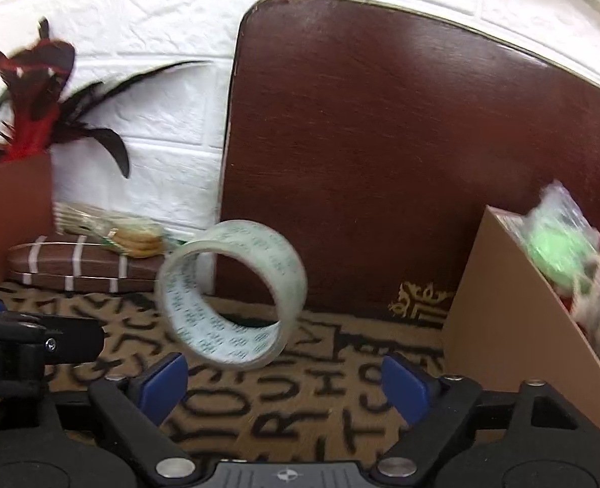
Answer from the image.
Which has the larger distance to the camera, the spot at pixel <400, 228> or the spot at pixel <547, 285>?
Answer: the spot at pixel <400, 228>
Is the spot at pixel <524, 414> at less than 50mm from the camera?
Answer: no
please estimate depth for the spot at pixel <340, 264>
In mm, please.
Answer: 303mm
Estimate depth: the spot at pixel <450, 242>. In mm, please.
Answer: 281mm
